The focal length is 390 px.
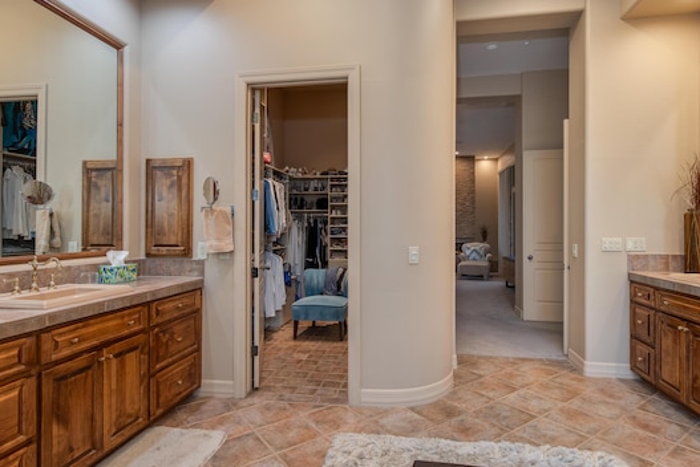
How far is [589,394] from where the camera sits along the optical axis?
3.18 m

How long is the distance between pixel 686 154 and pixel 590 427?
248cm

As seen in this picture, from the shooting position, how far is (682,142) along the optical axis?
338 centimetres

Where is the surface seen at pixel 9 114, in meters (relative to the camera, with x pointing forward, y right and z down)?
(2.30, -2.00, -0.70)

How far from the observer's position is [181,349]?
9.49 feet

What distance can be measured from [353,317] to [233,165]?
1.51 metres

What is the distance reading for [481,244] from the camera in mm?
10411

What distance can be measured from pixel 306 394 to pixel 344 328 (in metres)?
1.75

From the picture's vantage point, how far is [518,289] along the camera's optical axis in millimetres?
6083

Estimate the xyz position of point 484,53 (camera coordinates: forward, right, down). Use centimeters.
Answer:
(489, 169, -227)

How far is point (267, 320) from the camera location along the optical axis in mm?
5057

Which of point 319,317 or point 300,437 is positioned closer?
point 300,437

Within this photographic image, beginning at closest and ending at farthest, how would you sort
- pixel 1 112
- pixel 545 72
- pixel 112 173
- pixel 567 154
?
pixel 1 112, pixel 112 173, pixel 567 154, pixel 545 72

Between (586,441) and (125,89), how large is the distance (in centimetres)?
408

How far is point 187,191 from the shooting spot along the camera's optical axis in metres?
3.15

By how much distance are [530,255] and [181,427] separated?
478 centimetres

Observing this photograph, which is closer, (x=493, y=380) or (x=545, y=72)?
(x=493, y=380)

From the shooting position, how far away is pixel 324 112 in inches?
257

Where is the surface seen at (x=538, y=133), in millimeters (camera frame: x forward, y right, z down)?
(5488, 2644, -1413)

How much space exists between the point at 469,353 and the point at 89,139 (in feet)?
12.9

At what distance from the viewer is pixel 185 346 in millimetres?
2942

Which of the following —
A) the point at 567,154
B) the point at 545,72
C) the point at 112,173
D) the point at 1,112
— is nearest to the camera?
the point at 1,112
